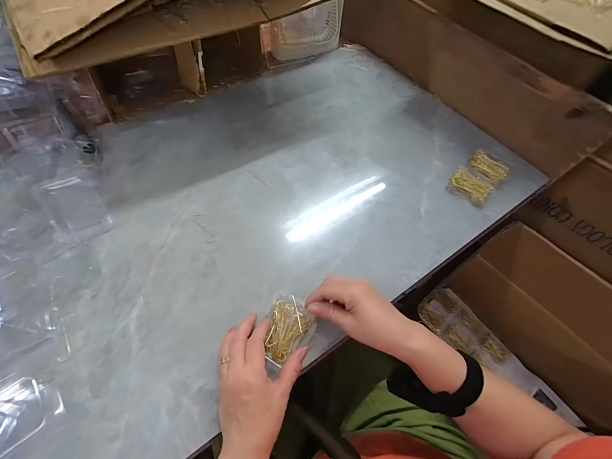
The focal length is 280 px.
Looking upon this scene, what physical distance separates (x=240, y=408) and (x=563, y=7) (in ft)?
2.580

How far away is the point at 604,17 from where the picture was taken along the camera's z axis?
44.9 cm

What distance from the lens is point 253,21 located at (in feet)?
1.444

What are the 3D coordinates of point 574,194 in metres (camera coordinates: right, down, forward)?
(0.643, -0.085, 0.666)

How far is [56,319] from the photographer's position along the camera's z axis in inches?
14.77

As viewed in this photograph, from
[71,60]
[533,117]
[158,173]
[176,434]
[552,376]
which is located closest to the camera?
[176,434]

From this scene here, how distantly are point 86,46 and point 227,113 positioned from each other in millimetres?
260

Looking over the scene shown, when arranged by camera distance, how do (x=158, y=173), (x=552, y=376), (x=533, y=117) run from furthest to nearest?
(x=552, y=376), (x=533, y=117), (x=158, y=173)

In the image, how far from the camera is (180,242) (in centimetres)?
44.2

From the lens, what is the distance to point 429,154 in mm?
586

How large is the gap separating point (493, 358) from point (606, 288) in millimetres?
370

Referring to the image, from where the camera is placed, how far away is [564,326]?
63.9cm

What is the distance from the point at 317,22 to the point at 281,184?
0.557 metres

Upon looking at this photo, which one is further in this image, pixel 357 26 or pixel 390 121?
pixel 357 26

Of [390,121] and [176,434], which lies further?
[390,121]

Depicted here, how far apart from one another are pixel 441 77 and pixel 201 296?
741mm

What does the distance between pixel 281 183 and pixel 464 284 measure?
2.110 ft

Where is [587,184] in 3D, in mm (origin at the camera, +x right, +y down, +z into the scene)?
(615, -97, 607)

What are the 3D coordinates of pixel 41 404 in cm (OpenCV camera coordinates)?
(-30.7, 20.3, 32.3)

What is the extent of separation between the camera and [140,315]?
1.252 feet

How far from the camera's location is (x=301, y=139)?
582 millimetres

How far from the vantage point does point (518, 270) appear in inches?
26.20
